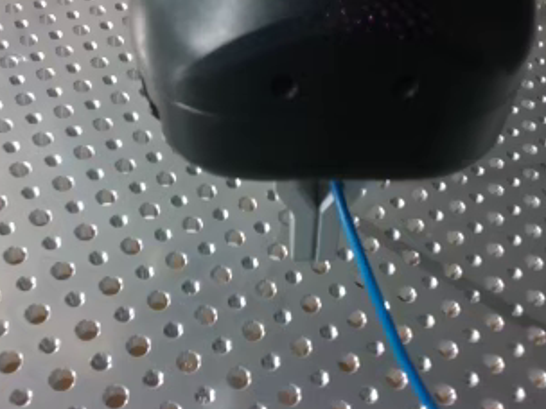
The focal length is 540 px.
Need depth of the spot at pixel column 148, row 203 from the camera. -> 24.7 cm.
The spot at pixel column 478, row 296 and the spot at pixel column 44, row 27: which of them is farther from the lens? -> The spot at pixel column 44, row 27.
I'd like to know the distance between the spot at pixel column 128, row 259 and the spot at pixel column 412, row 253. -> 13.0 cm.
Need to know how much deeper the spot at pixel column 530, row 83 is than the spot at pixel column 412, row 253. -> 9.4 cm.
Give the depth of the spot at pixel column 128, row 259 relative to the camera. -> 22.8 cm.
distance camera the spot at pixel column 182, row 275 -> 22.8 cm.
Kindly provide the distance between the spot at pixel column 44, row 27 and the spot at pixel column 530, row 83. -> 29.5 cm.
